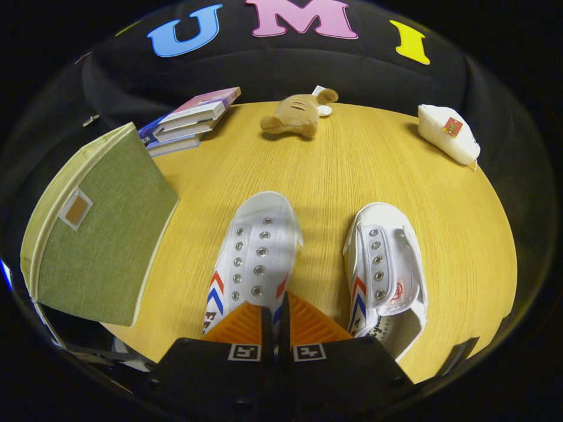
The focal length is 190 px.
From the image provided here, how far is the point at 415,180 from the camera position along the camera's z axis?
0.275 meters

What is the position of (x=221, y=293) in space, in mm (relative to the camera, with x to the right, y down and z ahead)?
(-47, 74, 133)

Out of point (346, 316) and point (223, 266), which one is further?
point (346, 316)

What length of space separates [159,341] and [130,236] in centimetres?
17.1

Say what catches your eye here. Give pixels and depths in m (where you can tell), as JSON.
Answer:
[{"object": "wooden bench", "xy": [425, 223], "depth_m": 0.223}, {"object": "plush toy", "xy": [299, 113], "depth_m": 0.355}, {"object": "white pouch", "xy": [449, 135]}, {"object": "green storage box", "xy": [97, 234]}]

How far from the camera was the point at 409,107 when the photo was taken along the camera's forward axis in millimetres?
513

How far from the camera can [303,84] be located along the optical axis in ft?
1.777

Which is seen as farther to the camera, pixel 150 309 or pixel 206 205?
pixel 206 205

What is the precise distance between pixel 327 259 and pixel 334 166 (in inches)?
7.32

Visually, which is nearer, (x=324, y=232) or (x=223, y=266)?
(x=223, y=266)

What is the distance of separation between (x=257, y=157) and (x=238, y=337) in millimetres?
345

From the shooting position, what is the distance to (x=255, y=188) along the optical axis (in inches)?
12.10

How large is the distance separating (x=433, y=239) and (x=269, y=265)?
23.3 cm

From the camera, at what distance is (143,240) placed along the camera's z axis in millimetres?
221

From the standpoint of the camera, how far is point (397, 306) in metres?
0.118

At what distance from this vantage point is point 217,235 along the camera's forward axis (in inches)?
10.13

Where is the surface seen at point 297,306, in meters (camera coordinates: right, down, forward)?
(0.011, 0.075, 0.117)

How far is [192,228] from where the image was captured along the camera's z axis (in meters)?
0.270
